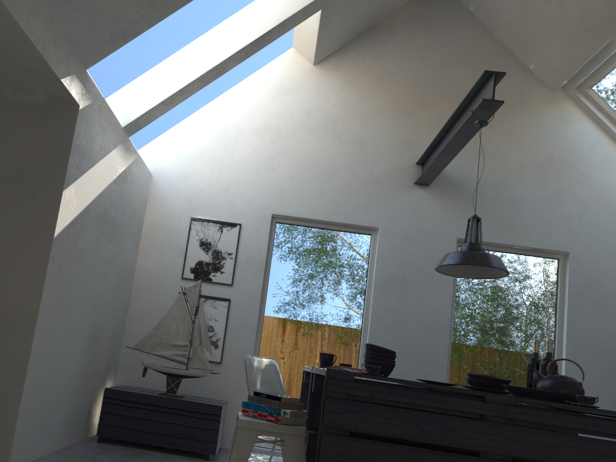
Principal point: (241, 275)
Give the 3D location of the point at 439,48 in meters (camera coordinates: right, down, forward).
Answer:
(1.90, -2.18, 5.03)

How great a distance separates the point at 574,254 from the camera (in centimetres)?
466

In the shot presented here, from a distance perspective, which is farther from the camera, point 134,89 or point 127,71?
point 127,71

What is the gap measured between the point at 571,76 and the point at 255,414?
14.1ft

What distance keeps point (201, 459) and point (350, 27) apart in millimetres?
4002

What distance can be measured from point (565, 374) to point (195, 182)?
364cm

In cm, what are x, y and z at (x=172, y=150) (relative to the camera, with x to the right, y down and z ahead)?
(-66, -119, 500)

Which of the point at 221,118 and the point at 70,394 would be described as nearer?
the point at 70,394

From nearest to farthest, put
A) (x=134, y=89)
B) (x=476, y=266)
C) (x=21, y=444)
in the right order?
(x=21, y=444) → (x=476, y=266) → (x=134, y=89)

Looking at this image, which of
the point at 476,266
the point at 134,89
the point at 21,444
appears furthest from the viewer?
the point at 134,89

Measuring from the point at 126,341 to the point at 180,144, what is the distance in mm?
1927

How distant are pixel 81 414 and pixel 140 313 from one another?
114cm

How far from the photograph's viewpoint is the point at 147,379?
15.3 ft

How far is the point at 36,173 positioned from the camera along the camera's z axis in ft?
10.2

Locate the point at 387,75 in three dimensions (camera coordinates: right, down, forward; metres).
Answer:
(1.40, -1.91, 5.01)

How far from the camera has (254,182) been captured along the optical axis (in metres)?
4.91

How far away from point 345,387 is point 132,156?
2815 mm

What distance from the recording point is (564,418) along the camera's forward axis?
2.24m

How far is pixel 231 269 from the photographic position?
15.7 ft

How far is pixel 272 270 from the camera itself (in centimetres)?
486

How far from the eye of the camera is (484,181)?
4.80m

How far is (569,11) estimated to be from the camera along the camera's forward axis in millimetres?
4228
